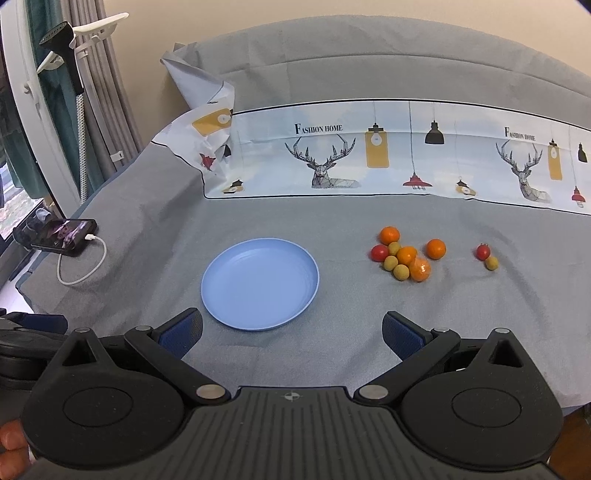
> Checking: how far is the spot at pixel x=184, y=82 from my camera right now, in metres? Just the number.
0.651
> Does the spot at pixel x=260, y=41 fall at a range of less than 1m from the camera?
yes
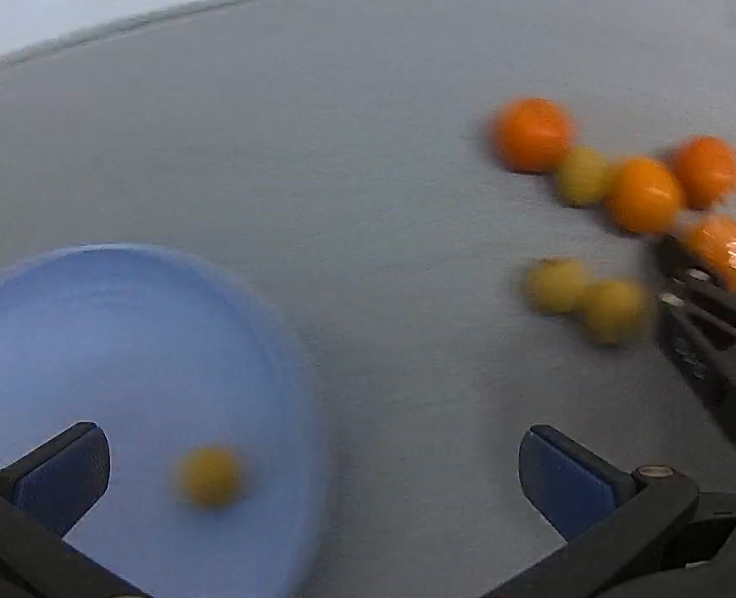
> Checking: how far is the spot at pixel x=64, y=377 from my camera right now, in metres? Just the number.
0.256
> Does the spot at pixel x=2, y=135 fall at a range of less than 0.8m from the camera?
yes
